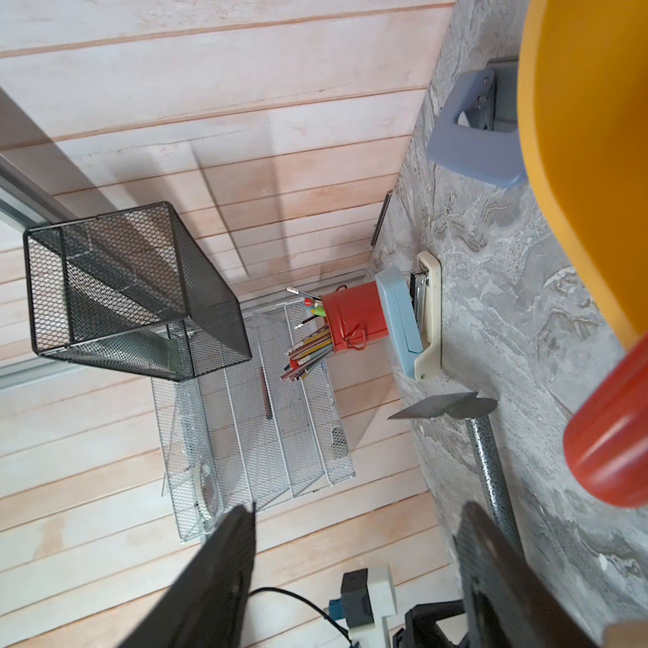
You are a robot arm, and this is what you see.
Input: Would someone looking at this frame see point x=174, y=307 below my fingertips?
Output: No.
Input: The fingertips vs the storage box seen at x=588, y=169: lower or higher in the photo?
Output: Lower.
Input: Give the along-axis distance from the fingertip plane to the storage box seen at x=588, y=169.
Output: 6.1 centimetres.
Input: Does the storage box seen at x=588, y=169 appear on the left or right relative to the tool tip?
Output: Right.
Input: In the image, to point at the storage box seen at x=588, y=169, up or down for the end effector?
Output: Up.
